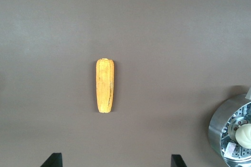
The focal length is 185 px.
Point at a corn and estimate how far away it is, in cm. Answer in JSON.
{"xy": [104, 86], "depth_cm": 51.1}
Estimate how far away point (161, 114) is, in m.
0.583
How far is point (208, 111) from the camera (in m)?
0.590
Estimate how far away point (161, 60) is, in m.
0.551
